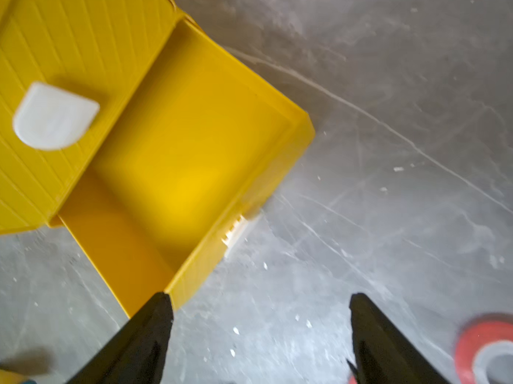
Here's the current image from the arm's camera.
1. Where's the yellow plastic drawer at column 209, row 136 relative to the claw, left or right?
left
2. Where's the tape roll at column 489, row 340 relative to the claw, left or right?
right
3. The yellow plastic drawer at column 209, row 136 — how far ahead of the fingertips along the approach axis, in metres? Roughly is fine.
0.16
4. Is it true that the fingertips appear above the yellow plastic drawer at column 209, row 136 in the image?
no
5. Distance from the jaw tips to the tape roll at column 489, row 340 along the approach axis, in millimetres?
32
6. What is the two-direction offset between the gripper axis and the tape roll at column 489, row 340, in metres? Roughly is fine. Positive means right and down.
(0.15, 0.07)
